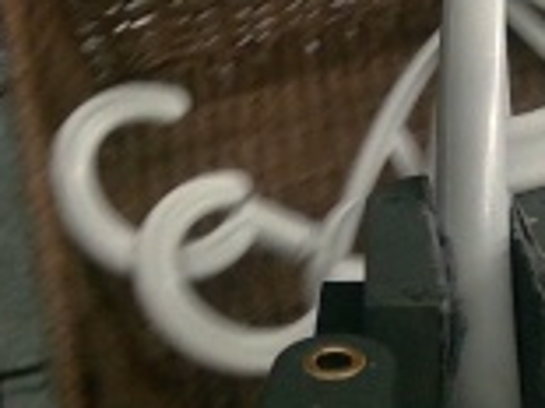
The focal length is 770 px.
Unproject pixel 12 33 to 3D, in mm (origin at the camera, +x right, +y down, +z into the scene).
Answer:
(-73, -49, 231)

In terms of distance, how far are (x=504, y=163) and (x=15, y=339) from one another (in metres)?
1.069

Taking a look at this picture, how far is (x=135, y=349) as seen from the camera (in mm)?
250

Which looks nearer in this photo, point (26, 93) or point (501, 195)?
point (501, 195)

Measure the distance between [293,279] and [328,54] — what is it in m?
0.118

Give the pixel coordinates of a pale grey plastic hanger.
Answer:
[479,89]

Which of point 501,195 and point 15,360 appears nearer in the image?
point 501,195

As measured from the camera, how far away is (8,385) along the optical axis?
3.442ft

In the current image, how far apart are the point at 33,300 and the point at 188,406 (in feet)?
2.863

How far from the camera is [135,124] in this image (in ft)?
1.160

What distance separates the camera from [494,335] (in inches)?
3.34

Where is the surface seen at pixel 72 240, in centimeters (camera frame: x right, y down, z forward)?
(-5.1, 1.0, 21.1)

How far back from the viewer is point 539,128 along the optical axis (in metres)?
0.101

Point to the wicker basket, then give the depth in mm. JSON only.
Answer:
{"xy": [233, 36], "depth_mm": 359}

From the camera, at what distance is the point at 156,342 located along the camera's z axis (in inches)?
11.62

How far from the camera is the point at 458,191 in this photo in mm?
91

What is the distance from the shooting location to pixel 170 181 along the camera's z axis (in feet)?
1.109

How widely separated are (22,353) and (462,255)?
105.7 centimetres

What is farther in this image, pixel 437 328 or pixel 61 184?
pixel 61 184
